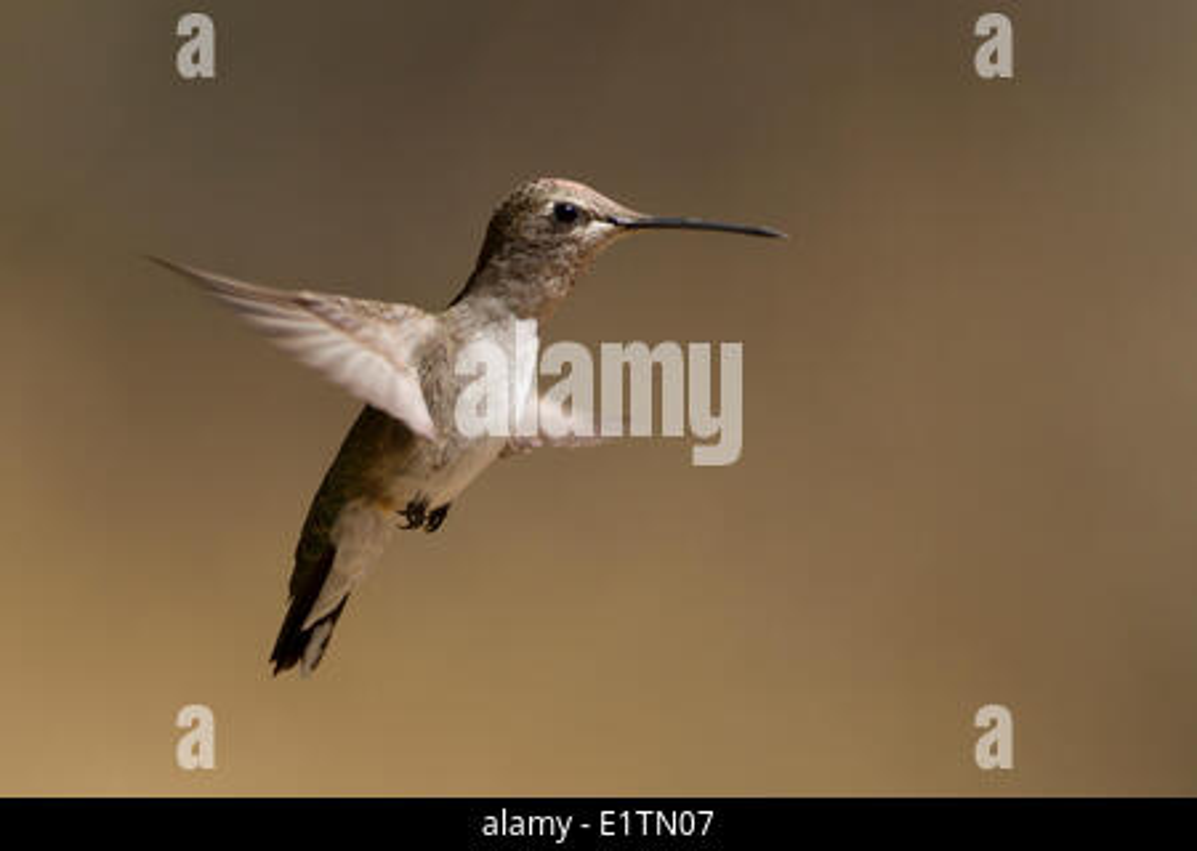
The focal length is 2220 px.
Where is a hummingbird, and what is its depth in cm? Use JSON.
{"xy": [424, 386], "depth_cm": 24.1}
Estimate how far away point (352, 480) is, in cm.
25.8
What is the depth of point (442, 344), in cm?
24.5
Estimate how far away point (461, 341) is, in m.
0.245
